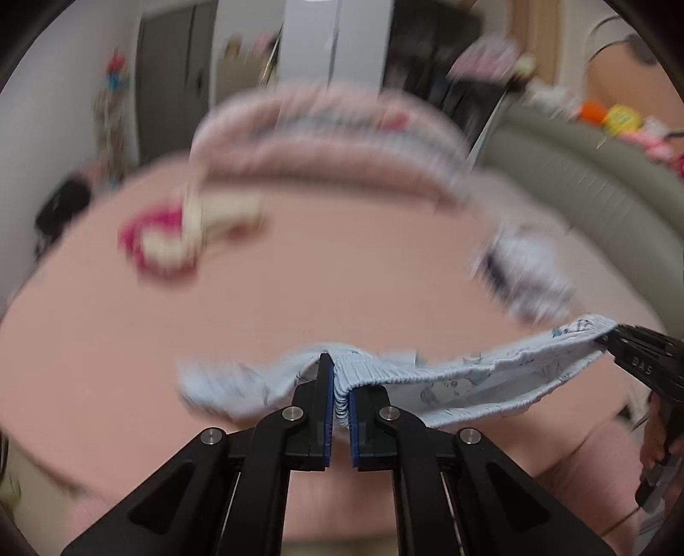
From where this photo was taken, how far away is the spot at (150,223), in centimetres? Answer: Approximately 43cm
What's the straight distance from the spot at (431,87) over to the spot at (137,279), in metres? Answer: Approximately 2.25m
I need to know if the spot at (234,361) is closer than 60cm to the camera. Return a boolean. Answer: True
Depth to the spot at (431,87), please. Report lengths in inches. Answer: Approximately 61in
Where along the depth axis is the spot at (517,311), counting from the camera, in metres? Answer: Approximately 0.44m
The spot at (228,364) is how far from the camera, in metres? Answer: Approximately 0.32m
